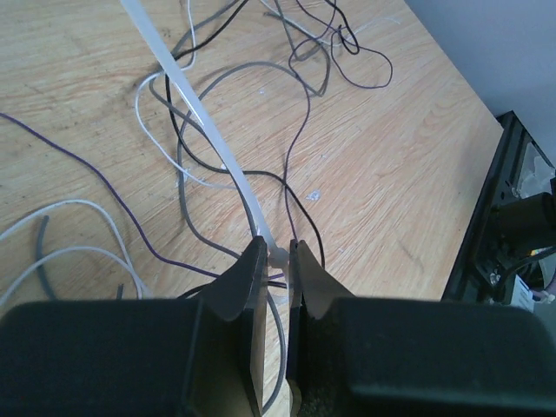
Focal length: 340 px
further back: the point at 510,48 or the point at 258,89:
The point at 510,48
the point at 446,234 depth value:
39.0 cm
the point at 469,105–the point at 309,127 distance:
36.4 cm
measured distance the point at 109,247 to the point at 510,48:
69.2 cm
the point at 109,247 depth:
20.3 cm
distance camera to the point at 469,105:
54.6 cm
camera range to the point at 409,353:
3.1 cm
